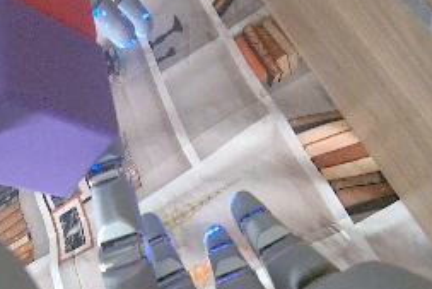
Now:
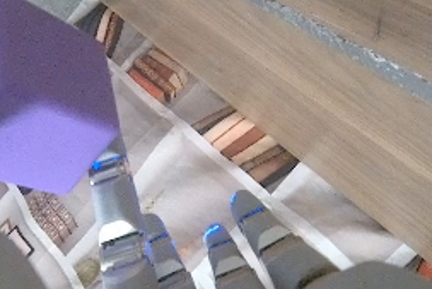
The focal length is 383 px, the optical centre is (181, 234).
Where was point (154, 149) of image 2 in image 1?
[240, 133]
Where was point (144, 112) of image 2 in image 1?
[241, 88]
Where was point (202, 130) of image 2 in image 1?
[298, 129]
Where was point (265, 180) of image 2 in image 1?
[353, 207]
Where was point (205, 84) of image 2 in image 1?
[316, 78]
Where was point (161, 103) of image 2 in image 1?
[262, 84]
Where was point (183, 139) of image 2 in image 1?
[275, 131]
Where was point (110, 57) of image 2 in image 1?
[220, 17]
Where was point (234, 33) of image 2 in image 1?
[376, 39]
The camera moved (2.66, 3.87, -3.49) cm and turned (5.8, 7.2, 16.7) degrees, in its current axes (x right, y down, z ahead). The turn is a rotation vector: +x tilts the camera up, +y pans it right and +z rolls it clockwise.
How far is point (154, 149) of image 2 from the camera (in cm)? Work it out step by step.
Same point in image 1: (240, 133)
Lens distortion: small, but non-square pixels can throw off triangulation
Depth ≈ 67.3 cm
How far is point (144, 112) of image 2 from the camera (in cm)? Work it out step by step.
Same point in image 1: (241, 88)
Lens distortion: small, but non-square pixels can throw off triangulation
Depth ≈ 70.9 cm
